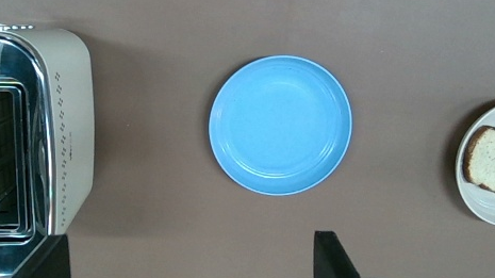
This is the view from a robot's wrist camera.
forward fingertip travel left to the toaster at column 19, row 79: 0.221m.
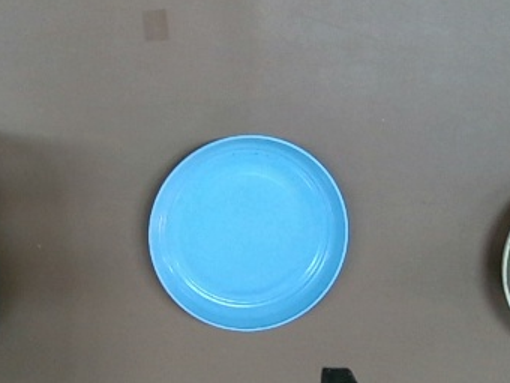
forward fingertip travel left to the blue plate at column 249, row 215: 0.425m.
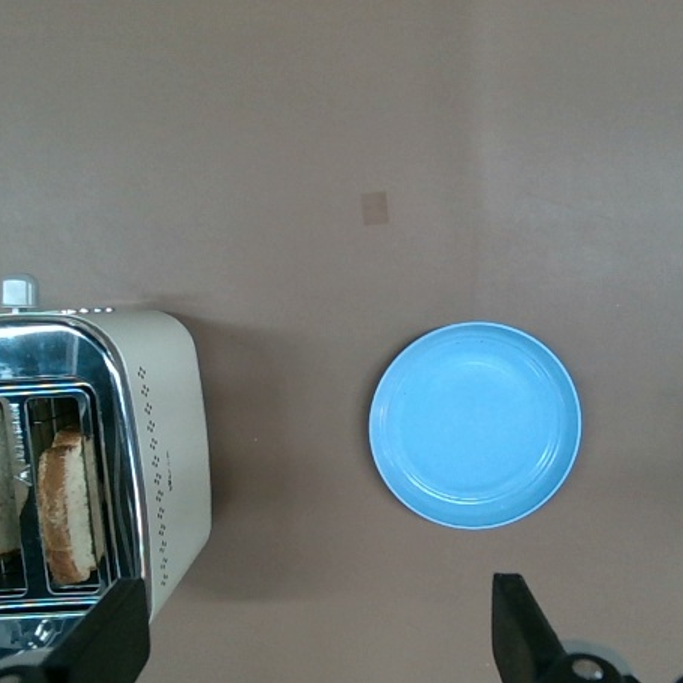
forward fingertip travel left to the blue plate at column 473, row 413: 0.396m.
